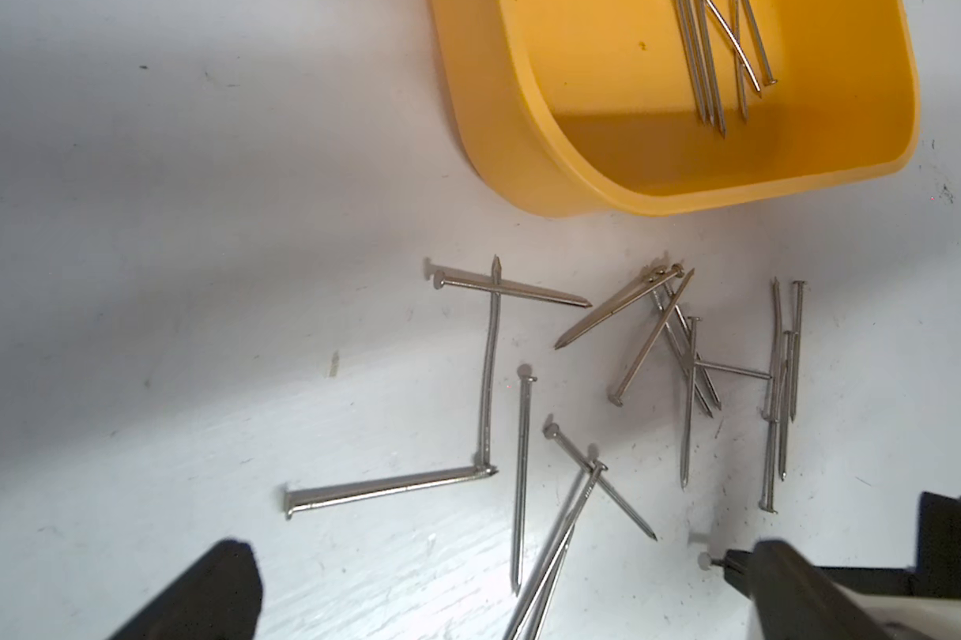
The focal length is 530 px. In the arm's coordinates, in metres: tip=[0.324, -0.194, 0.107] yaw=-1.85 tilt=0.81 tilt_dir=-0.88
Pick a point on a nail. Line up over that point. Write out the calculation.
Nail: at (314, 498)
Spot straight below the gripper: (362, 472)
Error right in the image ≈ -0.015 m
Error up in the image ≈ -0.005 m
Image right, in the arm's axes = (cos(yaw), sin(yaw)) = (cos(-1.85), sin(-1.85)) = (-0.276, -0.961)
Image up, in the arm's axes = (-sin(yaw), cos(yaw)) = (0.961, -0.276)
Move = error right * image right + error up * image up = -0.015 * (-0.276, -0.961) + (-0.005) * (0.961, -0.276) = (-0.001, 0.016) m
Goal = tip + move = (0.324, -0.194) + (-0.001, 0.016) = (0.323, -0.178) m
Length of the move = sqrt((-0.001)^2 + 0.016^2) = 0.016 m
Lined up already (within 0.02 m)? 0.016 < 0.02, so yes
